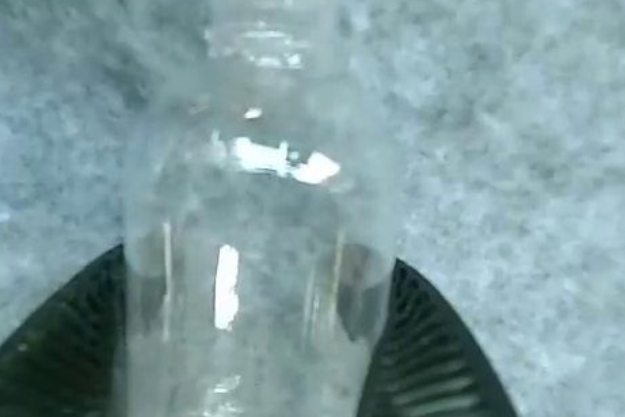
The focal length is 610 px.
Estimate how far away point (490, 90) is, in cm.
10.6
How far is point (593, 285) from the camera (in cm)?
11.8
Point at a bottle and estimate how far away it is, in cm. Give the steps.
Position in the image: (262, 181)
Endpoints: (125, 207), (396, 207)
Size in pixels = 396 − 125 = 271 px
Actual size ≈ 4.9 cm
Distance = focal length × actual size ÷ size in pixels = 610 × 4.9 ÷ 271 = 11.0 cm
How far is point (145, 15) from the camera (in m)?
0.103
